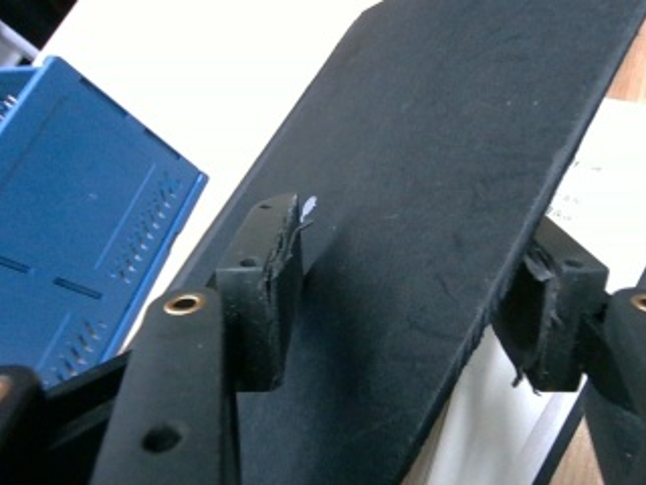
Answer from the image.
Tell me the distance from the viewpoint to the tilted cover located at (x=457, y=130). Reply in plain English.
=> The tilted cover located at (x=457, y=130) is at a depth of 9.3 cm.
Can you tell if the spot at (x=279, y=37) is closer to the camera than the spot at (x=265, y=435)?
=> No.
Measured from the camera, is the spot at (x=273, y=415) farther than the spot at (x=404, y=376)?
=> Yes.
Which is at less depth: the spot at (x=392, y=160) or the spot at (x=495, y=199)? Reply in plain English.
=> Of the two, the spot at (x=392, y=160) and the spot at (x=495, y=199), the one nearest the camera is the spot at (x=495, y=199).
What depth would a depth sensor at the camera report for the spot at (x=360, y=354)? Reply in plain English.
=> From the viewpoint of this photo, the spot at (x=360, y=354) is 8.1 cm away.
